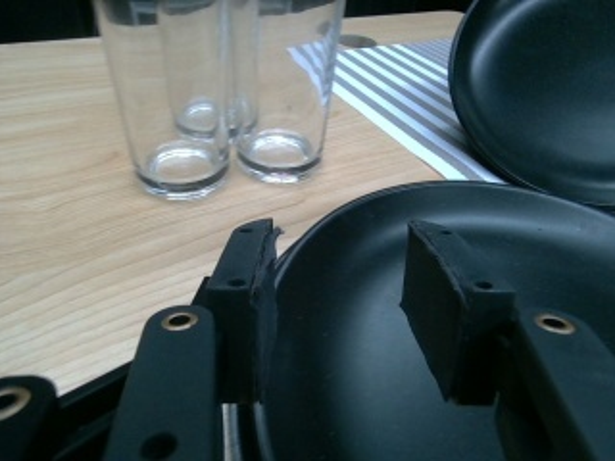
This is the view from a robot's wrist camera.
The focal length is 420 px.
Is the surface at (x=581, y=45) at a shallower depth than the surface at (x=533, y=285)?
no

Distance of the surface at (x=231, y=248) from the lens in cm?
Roughly 9.0 cm from the viewpoint.

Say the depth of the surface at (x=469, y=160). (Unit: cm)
About 30.9 cm from the camera.

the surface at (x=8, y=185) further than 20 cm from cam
yes

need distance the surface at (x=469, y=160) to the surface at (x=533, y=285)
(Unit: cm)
My estimate is 13.7 cm.

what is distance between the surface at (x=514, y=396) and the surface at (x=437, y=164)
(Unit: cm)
Just about 25.0 cm.

